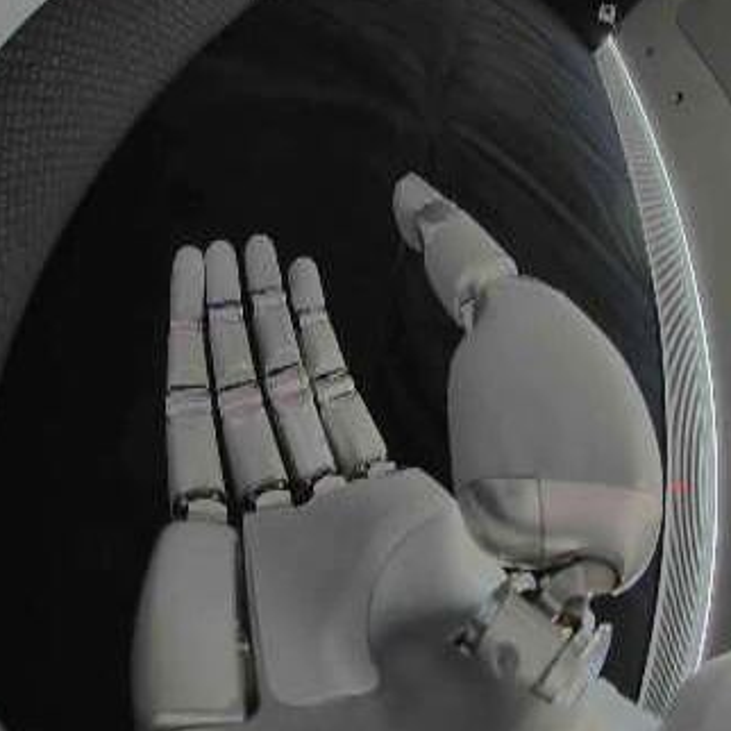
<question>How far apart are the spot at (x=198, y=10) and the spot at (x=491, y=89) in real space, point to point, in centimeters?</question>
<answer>Around 104.5 cm, point to point.</answer>
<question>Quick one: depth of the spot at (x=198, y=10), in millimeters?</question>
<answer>195 mm from the camera.</answer>
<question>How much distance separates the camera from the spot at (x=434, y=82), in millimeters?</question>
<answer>732 mm.</answer>
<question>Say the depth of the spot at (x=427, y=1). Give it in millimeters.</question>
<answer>It's about 821 mm away.</answer>
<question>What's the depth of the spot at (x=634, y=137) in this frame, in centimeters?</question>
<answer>About 130.0 cm from the camera.</answer>
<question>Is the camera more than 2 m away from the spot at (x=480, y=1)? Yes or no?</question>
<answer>no</answer>
